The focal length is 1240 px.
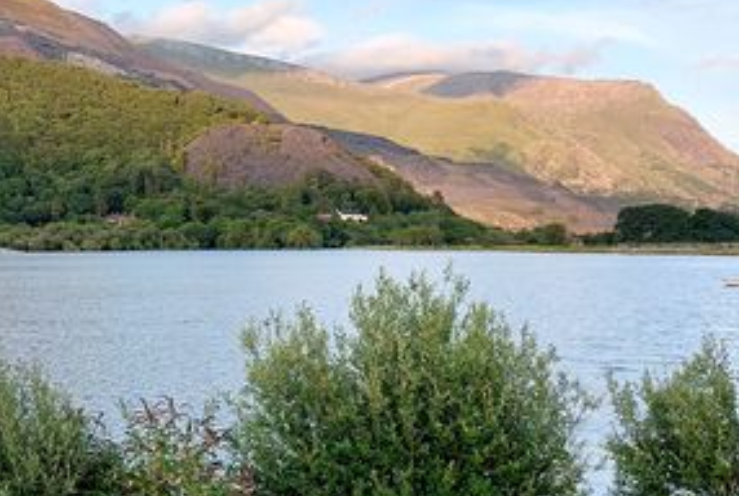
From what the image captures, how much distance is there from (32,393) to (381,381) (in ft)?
15.4

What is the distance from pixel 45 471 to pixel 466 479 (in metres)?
5.43

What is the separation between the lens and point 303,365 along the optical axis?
55.8 feet

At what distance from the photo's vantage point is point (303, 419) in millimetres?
16893

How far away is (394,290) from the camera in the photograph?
17.6m

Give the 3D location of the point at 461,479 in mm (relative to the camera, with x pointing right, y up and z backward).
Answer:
(1181, -3031, -16325)

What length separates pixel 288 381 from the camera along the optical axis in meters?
17.0

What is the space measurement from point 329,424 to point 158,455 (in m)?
2.30

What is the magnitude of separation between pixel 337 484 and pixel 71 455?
11.6 ft

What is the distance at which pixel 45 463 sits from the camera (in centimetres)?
1553

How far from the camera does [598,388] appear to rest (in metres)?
39.6

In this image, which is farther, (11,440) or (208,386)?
(208,386)

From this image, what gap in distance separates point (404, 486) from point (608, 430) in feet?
47.4

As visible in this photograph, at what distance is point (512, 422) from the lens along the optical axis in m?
16.7

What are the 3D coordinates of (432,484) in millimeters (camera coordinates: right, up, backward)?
(813, -3111, -16362)

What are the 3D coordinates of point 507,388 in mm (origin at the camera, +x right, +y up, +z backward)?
(1834, -1897, -16791)

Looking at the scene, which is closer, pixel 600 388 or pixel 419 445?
pixel 419 445

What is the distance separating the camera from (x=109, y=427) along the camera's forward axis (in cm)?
2981

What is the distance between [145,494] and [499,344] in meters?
5.23

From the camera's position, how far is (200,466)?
635 inches
